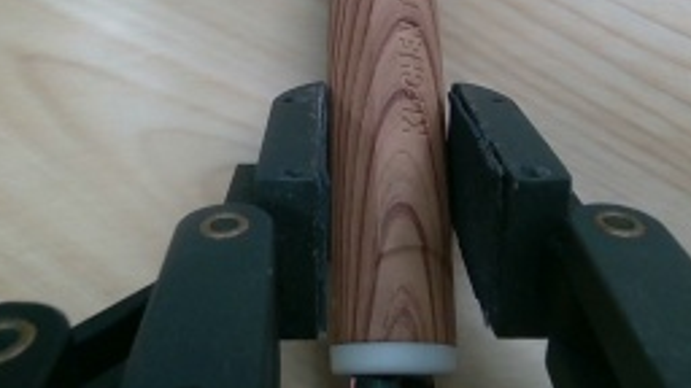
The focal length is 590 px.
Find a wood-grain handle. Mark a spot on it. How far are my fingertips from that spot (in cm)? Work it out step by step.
Where the fingertips would meet: at (401, 149), depth ≈ 11.2 cm
Wood-grain handle: at (390, 311), depth ≈ 7.7 cm
Ahead = object depth − fingertip depth = 7.7 − 11.2 = -3.5 cm
Right of the fingertips ≈ -0.4 cm
Down from the fingertips ≈ 1.9 cm
Straight-line distance = √(ahead² + right² + down²) = √((-3.5)² + (-0.4)² + 1.9²) = 4.0 cm
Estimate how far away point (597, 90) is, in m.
0.125
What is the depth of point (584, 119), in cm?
12.2
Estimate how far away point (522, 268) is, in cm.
7.3
